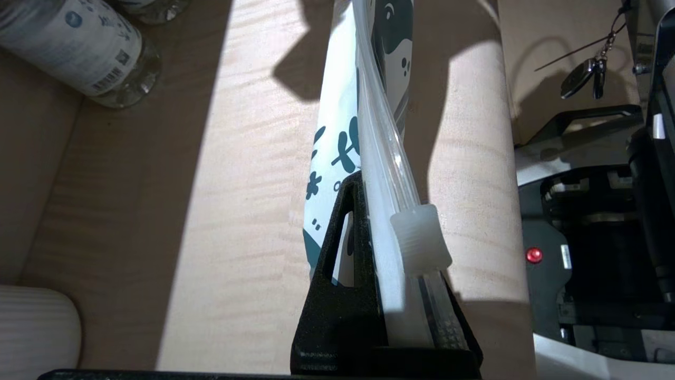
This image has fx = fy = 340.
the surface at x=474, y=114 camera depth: 0.196m
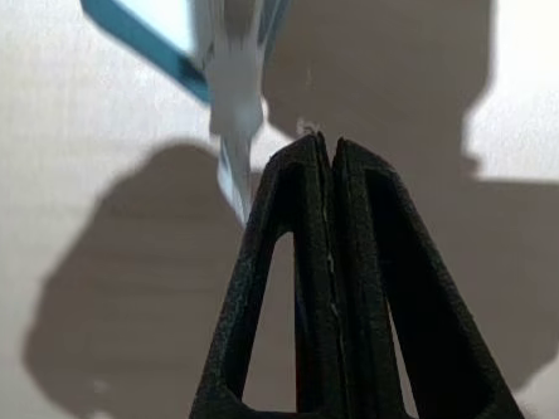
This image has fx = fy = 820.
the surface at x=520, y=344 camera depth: 0.243m
